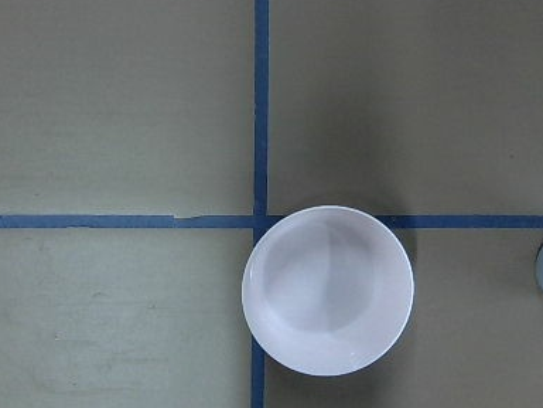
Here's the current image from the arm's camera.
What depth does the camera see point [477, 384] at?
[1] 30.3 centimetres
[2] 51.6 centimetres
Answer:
2
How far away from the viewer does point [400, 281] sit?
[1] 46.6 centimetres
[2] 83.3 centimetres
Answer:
1
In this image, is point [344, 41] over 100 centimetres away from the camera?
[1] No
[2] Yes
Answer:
1
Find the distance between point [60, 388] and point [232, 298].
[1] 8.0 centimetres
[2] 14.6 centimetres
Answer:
2
